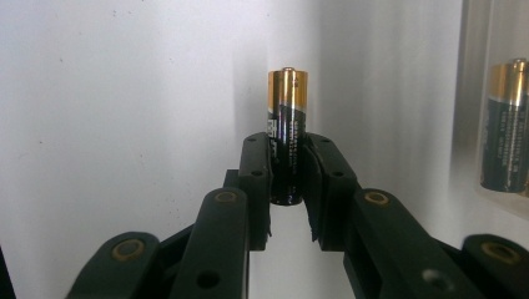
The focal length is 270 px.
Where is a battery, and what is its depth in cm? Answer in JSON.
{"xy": [287, 80], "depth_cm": 8.0}
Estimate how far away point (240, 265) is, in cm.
5.1
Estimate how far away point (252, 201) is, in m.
0.075
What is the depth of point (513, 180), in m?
0.102
